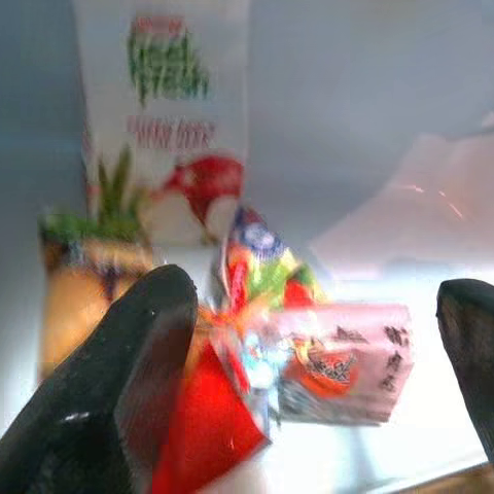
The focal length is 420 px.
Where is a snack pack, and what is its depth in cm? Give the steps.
Position in the image: (164, 62)
Endpoints: (86, 121), (246, 121)
Apparent span = 246 − 86 = 160 px
Actual span ≈ 6.5 cm
Depth = focal length × actual span ÷ apparent span = 420 × 6.5 ÷ 160 = 17.1 cm
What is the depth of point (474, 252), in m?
0.309
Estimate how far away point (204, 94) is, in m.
0.173
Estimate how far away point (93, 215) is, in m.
0.177
